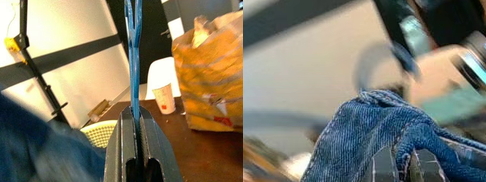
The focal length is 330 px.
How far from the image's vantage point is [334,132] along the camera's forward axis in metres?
0.128

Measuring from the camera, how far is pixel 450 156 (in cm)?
10.9

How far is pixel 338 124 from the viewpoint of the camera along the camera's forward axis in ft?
0.423

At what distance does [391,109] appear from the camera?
0.398 ft

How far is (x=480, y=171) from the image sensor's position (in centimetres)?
10.4

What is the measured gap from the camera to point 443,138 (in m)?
0.119

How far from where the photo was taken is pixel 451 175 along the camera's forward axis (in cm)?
10.5

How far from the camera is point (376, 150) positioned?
0.373 feet
